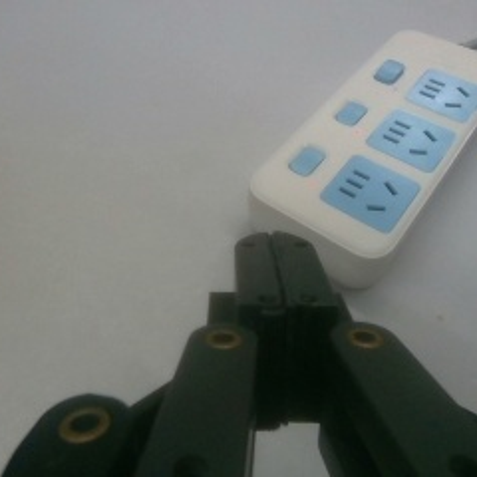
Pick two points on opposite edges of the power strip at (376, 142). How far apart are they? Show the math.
Physical size: about 7.0 cm
Edge pixels: (322, 107), (438, 184)
Size in pixels = sqrt((438 - 322)^2 + (184 - 107)^2) = 139 px
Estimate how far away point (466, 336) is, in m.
0.18
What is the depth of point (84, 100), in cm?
27.9
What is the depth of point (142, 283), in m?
0.20
